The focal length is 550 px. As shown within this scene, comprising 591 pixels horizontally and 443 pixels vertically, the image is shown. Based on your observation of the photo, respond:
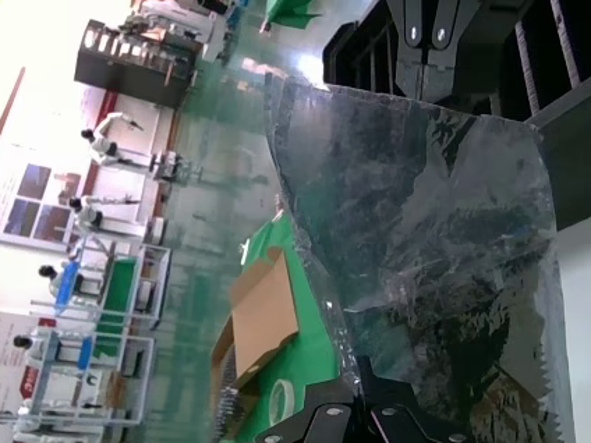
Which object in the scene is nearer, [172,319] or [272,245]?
[272,245]

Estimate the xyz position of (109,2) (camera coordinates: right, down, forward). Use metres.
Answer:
(-2.736, -3.230, 7.969)

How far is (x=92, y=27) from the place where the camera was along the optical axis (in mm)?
7711

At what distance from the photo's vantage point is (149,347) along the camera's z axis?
660.5cm

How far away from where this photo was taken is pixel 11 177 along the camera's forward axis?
298.11 inches

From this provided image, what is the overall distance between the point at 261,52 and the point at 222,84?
142.5 centimetres

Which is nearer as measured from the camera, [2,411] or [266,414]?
[266,414]

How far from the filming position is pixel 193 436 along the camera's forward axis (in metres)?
4.412

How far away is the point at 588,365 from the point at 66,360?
668.5 cm

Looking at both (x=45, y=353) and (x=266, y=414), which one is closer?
(x=266, y=414)

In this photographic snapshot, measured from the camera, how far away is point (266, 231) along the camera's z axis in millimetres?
1392

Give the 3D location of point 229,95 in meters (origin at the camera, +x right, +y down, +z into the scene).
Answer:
(-0.723, -1.390, 5.993)

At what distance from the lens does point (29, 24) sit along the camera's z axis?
812.9 cm

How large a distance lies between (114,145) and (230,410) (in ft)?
22.221

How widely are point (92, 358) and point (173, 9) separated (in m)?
4.049

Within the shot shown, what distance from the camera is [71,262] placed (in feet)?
20.692

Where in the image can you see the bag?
(435,220)

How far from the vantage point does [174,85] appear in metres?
8.097
